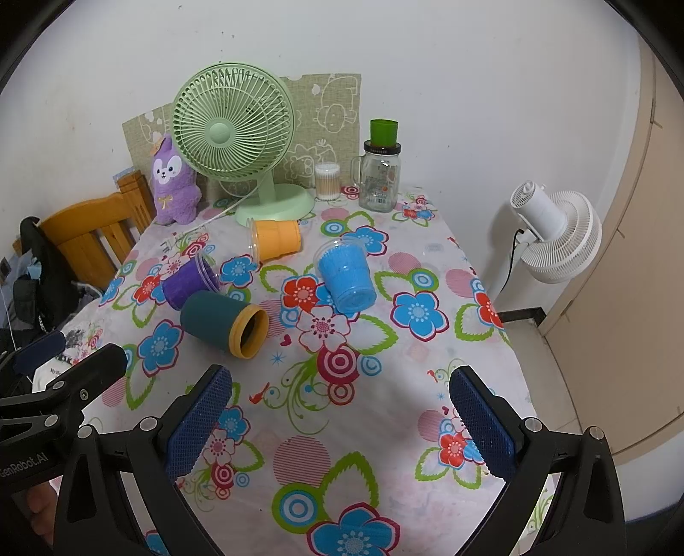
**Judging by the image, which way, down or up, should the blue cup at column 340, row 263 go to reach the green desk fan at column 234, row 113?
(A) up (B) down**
A

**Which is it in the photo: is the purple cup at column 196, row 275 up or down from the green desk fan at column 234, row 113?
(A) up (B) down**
B

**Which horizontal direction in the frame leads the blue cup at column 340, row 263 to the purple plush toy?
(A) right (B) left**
B

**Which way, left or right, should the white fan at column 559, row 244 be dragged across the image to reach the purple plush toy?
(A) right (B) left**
B

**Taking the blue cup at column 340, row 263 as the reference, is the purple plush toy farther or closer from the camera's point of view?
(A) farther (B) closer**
A

